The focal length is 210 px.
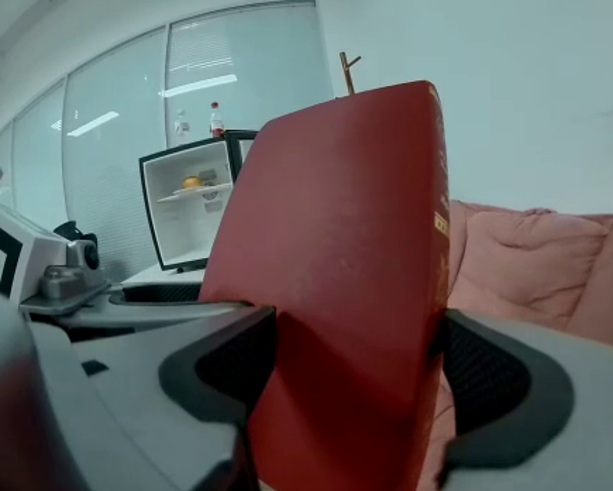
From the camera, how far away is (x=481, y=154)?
1.512 ft

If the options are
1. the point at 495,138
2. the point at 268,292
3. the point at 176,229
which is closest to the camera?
the point at 268,292

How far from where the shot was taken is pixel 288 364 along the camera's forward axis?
0.306ft

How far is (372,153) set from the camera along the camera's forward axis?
0.307 feet

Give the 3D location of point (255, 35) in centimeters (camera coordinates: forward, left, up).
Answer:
(100.5, 41.5, 131.4)

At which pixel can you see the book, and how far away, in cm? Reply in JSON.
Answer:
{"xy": [341, 219], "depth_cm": 9.6}

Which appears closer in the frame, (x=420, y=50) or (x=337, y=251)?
(x=337, y=251)

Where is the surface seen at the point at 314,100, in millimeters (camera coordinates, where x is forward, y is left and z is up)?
(1127, -17, 877)

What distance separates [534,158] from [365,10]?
142.5 cm

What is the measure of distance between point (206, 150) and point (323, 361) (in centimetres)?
89.5

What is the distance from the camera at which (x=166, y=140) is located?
1165mm

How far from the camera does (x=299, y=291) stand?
101 millimetres

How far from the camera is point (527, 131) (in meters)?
0.28

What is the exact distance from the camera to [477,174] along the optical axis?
0.50 meters

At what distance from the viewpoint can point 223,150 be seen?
2.671ft

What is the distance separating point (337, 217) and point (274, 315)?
5.2cm

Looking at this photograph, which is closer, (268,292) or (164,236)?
(268,292)

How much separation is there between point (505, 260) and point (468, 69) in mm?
579
